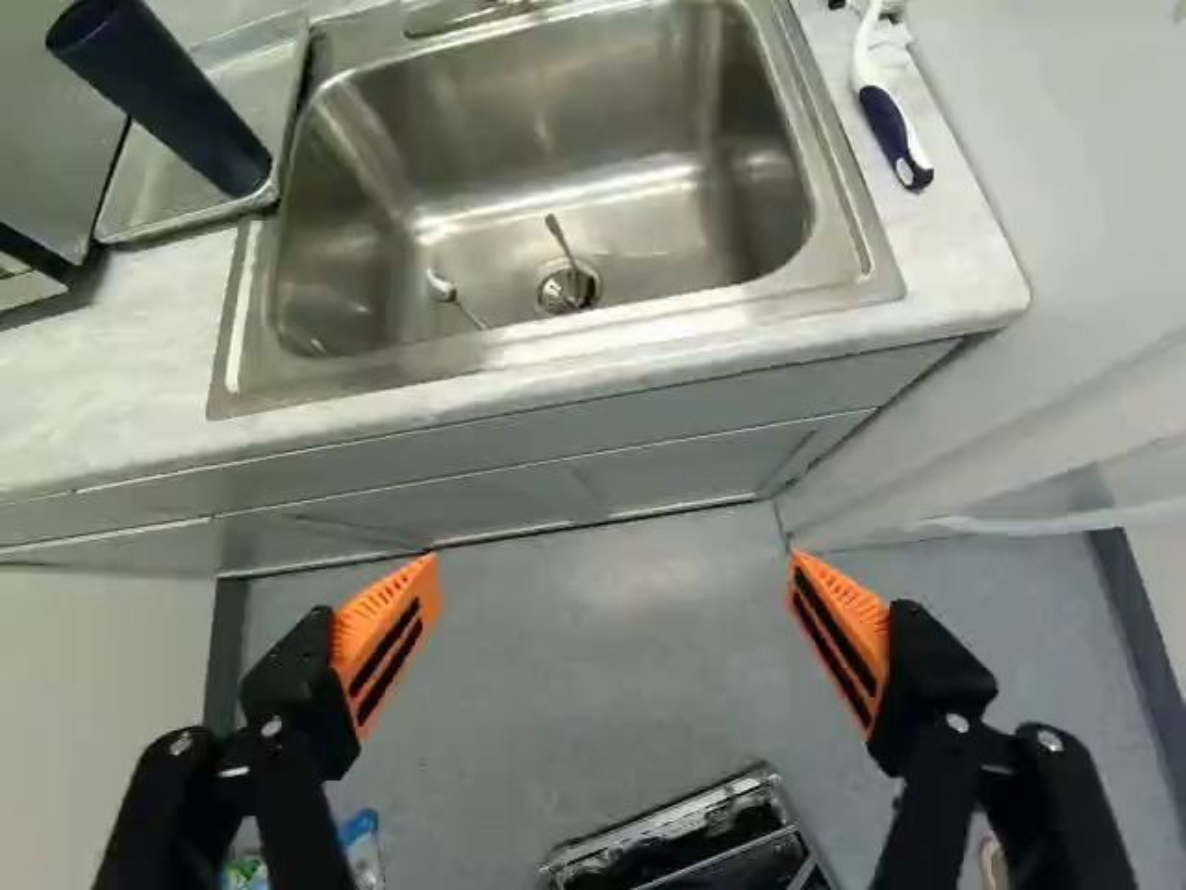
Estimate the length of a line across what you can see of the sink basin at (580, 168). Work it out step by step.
True span ~ 59.1 cm
Opposite edges: (268, 217), (835, 129)
Apparent span = sqrt((835 - 268)**2 + (217 - 129)**2) = 574 px
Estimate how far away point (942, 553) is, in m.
1.076
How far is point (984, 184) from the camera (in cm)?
33.6
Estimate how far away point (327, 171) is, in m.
0.534
